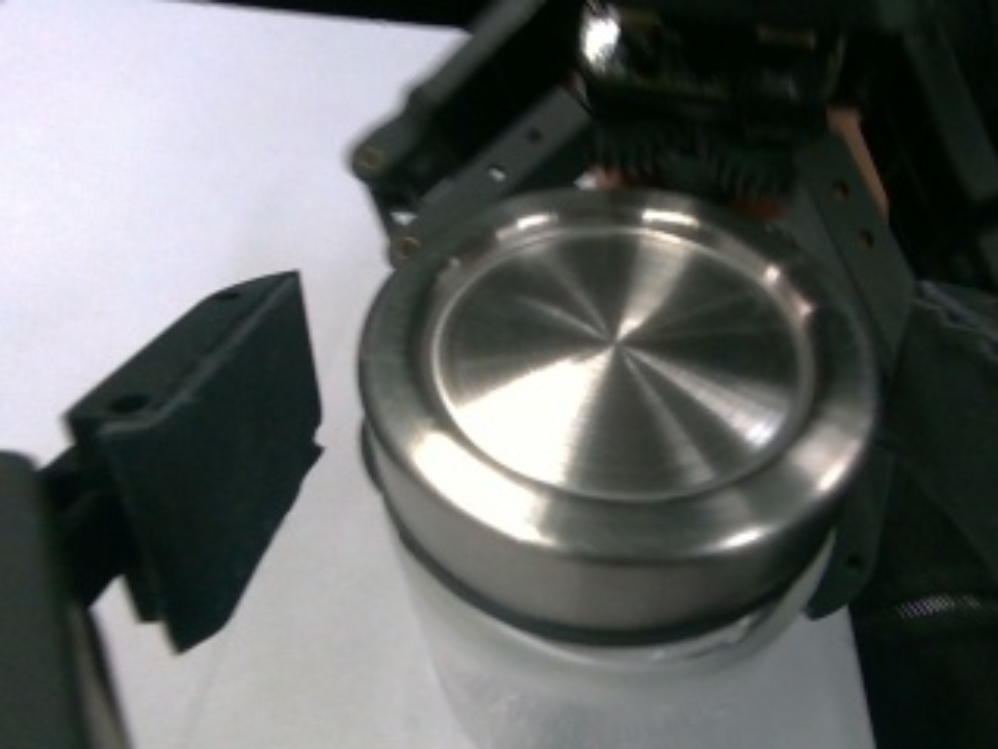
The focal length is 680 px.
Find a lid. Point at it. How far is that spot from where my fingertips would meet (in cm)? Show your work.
Where the fingertips would meet: at (591, 345), depth ≈ 10.8 cm
Lid: at (619, 360), depth ≈ 9.3 cm
Forward = object depth - fingertip depth = 9.3 - 10.8 = -1.5 cm
Right of the fingertips ≈ 0.3 cm
Down from the fingertips ≈ 0.3 cm
Distance = √(forward² + right² + down²) = √((-1.5)² + 0.3² + 0.3²) = 1.6 cm
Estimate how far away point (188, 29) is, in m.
0.428
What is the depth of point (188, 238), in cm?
31.8
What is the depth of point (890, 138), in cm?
13.1
